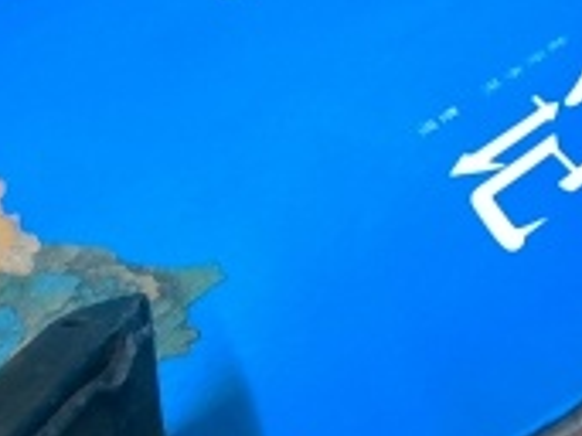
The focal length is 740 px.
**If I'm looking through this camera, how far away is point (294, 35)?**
5.7 inches

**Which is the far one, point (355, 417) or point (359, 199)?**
Point (359, 199)

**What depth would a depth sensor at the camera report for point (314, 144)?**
4.5 inches

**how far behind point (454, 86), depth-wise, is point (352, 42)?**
1.1 inches

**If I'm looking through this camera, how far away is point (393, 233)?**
3.7 inches

